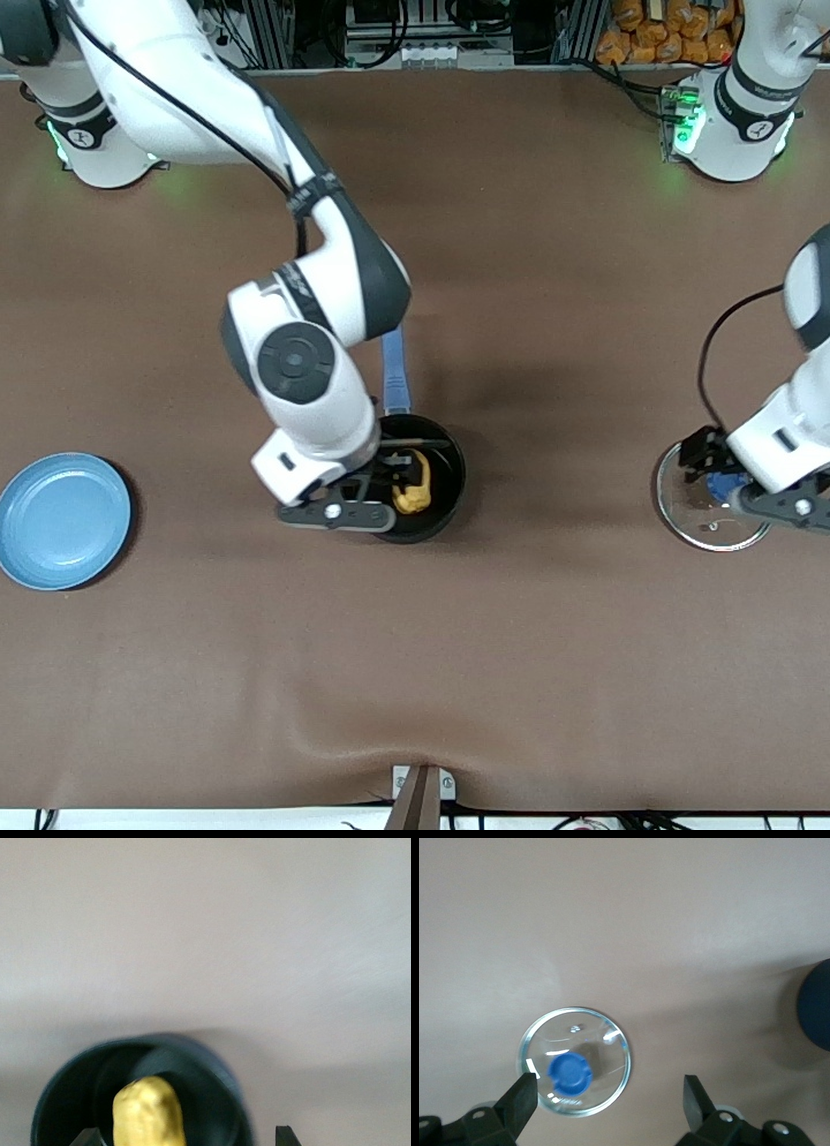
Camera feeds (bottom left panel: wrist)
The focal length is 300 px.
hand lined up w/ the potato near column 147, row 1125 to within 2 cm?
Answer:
no
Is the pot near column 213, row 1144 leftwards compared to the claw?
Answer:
no
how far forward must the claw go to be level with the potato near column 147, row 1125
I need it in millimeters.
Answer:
65 mm more.
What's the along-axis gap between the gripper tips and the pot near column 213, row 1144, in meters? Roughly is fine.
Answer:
Something like 0.11 m.
